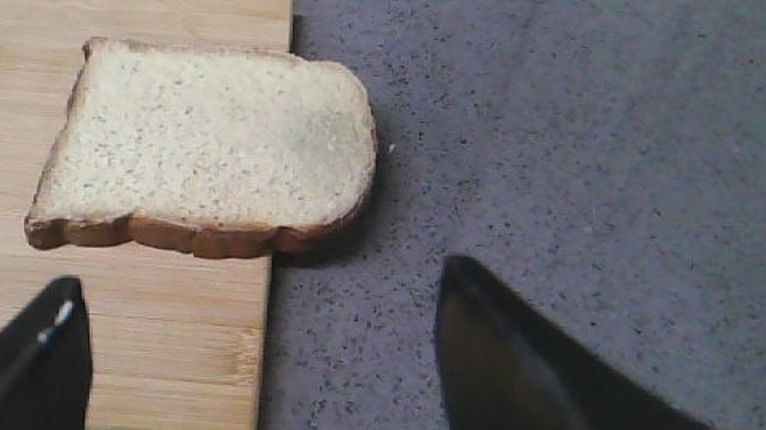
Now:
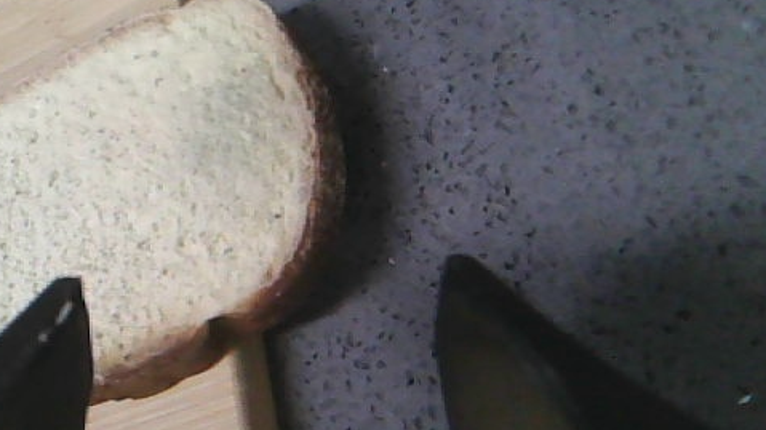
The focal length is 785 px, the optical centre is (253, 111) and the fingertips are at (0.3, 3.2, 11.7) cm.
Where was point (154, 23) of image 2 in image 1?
[286, 60]
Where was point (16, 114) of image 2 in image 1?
[169, 62]
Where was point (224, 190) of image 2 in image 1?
[308, 167]
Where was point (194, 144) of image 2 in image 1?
[295, 136]
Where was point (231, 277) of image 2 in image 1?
[300, 211]
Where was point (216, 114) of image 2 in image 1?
[314, 127]
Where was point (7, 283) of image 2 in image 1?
[137, 153]
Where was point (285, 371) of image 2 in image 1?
[279, 287]
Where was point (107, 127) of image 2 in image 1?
[237, 100]
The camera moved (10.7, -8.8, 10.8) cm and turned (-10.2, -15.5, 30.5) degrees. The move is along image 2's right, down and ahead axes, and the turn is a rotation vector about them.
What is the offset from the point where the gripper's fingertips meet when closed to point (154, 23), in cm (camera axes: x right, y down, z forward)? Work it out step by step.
In image 1: (286, 60)
Lens distortion: small
With the camera's turn undone = (286, 60) rotated by (10.2, 15.5, -30.5) degrees = (429, -152)
Parallax in x = 429 - 154 = 275 px
Pixels from centre = 429 - 253 = 176 px
Depth = (focal length * move right - pixels from centre * move ahead) / parallax = (785 * 10.7 - 176 * 10.8) / 275 = (8399.5 - 1900.8) / 275 = 6498.7 / 275 = 23.6 cm
Right of the camera = (x - centre x) * depth / focal length = (154 - 253) * 23.6 / 785 = -3.0 cm
Down from the camera = (y - centre y) * depth / focal length = (23 - 111) * 23.6 / 785 = -2.6 cm
Offset = (right, down, depth) - fingertips = (-3.0, -2.6, 23.6) - (0.3, 3.2, 11.7) = (-3.3, -5.8, 11.9) cm
Would the fingertips close on that exact spot? no
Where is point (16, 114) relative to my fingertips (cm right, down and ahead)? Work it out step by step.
In image 1: (169, 62)
Lens distortion: small
With the camera's turn undone = (169, 62) rotated by (10.2, 15.5, -30.5) degrees = (323, -81)
Parallax in x = 323 - 16 = 307 px
Pixels from centre = 323 - 253 = 70 px
Depth = (focal length * move right - pixels from centre * move ahead) / parallax = (785 * 10.7 - 70 * 10.8) / 307 = (8399.5 - 756) / 307 = 7643.5 / 307 = 24.9 cm
Right of the camera = (x - centre x) * depth / focal length = (16 - 253) * 24.9 / 785 = -7.5 cm
Down from the camera = (y - centre y) * depth / focal length = (114 - 111) * 24.9 / 785 = 0.1 cm
Offset = (right, down, depth) - fingertips = (-7.5, 0.1, 24.9) - (0.3, 3.2, 11.7) = (-7.8, -3.1, 13.2) cm
Would the fingertips close on that exact spot? no
